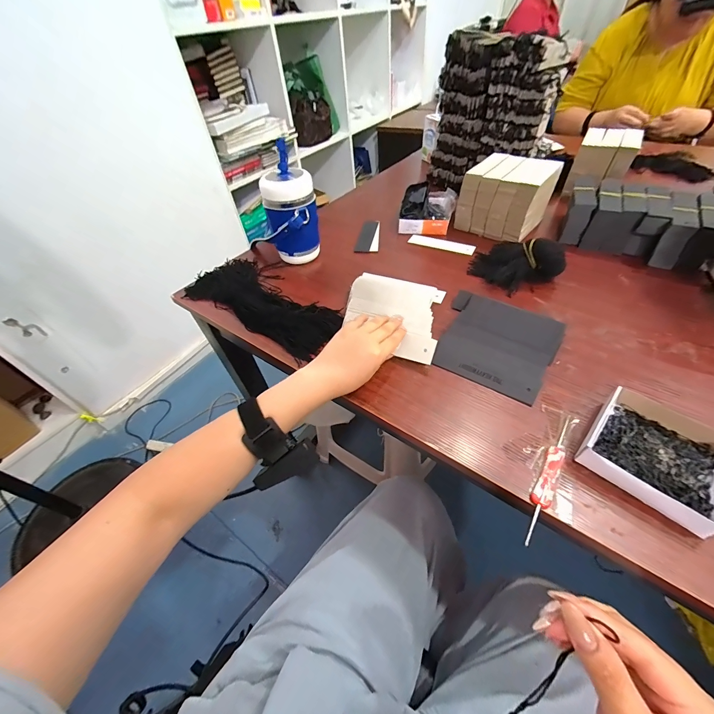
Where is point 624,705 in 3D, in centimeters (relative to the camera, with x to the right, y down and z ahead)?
(12.8, 16.6, 15.0)

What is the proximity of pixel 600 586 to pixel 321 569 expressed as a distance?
0.841 m

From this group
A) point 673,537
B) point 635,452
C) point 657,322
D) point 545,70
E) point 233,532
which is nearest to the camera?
point 673,537

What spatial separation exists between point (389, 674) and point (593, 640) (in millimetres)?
301

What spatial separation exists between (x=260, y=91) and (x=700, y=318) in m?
1.855

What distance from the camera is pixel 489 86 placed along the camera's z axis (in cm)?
63.4

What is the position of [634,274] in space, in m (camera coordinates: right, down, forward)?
(0.459, -0.136, 0.519)

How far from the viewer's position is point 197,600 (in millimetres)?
860

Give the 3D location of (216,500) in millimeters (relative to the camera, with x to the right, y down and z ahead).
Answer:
(-134, 137, 299)

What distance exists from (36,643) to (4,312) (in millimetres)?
1341

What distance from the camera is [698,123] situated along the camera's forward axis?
98.4cm

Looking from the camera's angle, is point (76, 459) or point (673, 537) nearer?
point (673, 537)

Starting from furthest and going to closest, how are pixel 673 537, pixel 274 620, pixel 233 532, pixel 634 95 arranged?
pixel 634 95
pixel 233 532
pixel 274 620
pixel 673 537

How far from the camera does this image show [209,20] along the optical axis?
3.735 feet

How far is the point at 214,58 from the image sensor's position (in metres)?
1.338

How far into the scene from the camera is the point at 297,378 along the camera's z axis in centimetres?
34.2

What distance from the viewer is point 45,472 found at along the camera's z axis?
3.660ft

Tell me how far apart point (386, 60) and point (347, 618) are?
2645 millimetres

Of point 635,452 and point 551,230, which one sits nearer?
point 635,452

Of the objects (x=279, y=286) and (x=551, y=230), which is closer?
(x=279, y=286)

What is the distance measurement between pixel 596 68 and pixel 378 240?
3.925ft

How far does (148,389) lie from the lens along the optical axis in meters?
1.313

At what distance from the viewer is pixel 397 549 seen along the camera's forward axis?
1.471 ft
